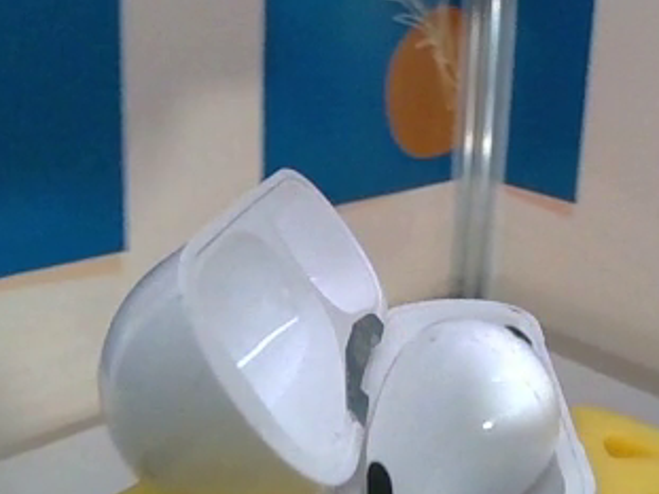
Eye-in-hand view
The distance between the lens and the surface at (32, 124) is 0.613m.
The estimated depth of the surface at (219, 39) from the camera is 0.683m.
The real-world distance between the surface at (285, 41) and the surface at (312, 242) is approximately 0.652m.
